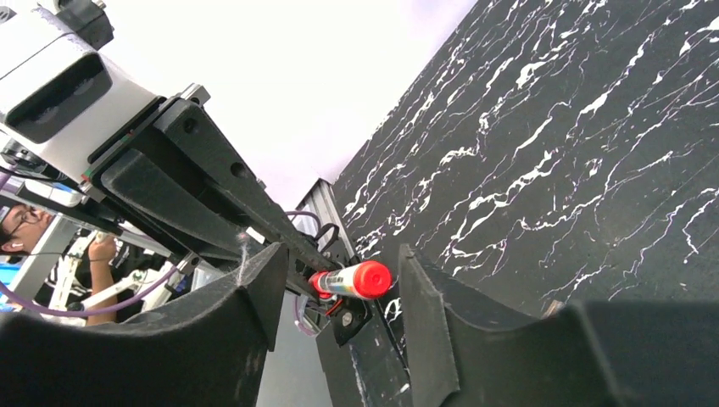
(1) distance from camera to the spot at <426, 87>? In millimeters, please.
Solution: 670 millimeters
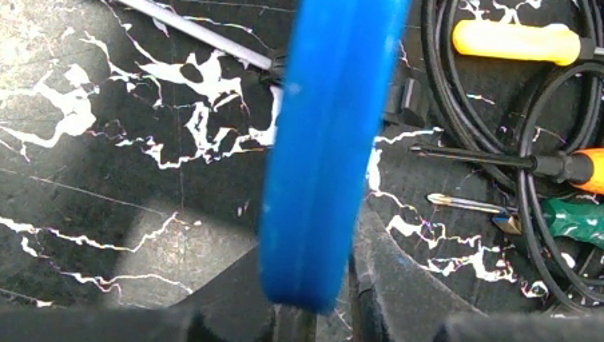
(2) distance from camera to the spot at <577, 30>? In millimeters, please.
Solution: 337 millimeters
